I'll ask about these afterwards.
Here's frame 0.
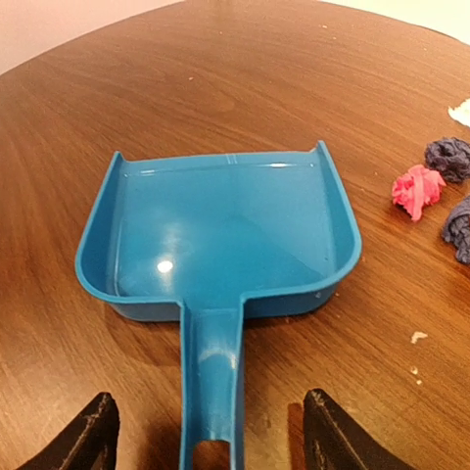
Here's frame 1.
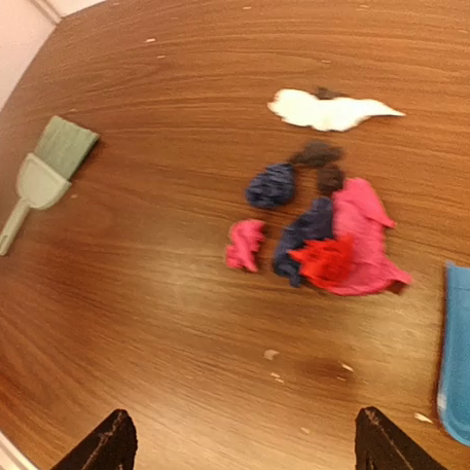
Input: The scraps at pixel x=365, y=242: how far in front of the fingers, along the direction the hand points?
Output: Projected onto the approach axis, the distance from the fingertips to the scraps at pixel x=365, y=242 comes to 13 cm.
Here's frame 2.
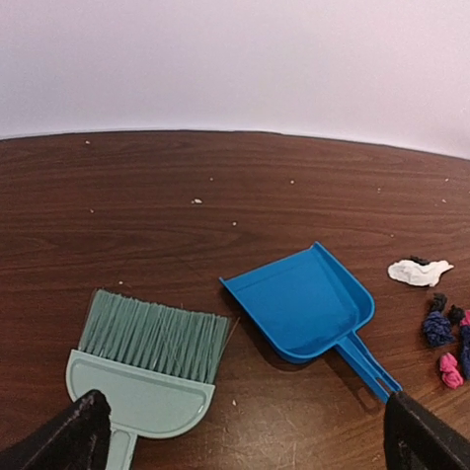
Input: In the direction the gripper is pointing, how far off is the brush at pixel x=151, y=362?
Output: Depth-wise, along the approach, the brush at pixel x=151, y=362 lies in front of the fingers by 12 cm.
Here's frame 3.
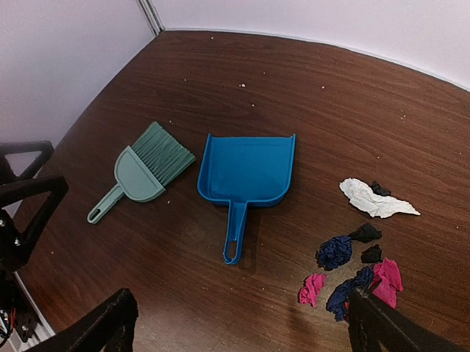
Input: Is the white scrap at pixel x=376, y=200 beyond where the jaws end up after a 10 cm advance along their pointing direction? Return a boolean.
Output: true
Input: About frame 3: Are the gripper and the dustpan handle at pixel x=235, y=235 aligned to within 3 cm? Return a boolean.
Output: false
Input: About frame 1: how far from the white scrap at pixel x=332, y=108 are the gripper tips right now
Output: The distance from the fingertips to the white scrap at pixel x=332, y=108 is 25 cm.
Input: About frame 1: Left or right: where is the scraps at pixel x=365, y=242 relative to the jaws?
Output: Relative to the gripper, the scraps at pixel x=365, y=242 is on the right.
